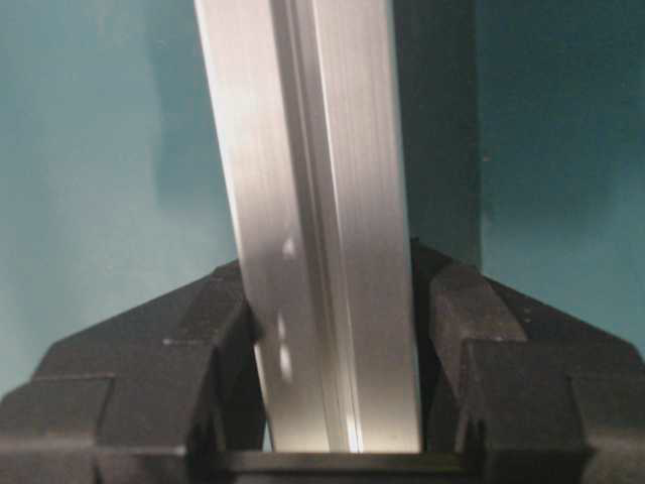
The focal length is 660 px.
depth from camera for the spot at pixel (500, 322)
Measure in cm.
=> Estimated at 10.2 cm.
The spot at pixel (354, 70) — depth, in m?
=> About 0.107 m from the camera.
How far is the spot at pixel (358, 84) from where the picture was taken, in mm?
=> The camera is 108 mm from the spot at pixel (358, 84).
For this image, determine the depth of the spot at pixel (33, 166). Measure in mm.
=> 164 mm or so.
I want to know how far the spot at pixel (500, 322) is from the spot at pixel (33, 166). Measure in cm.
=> Close to 12.1 cm.
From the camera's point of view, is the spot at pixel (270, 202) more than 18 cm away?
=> No.
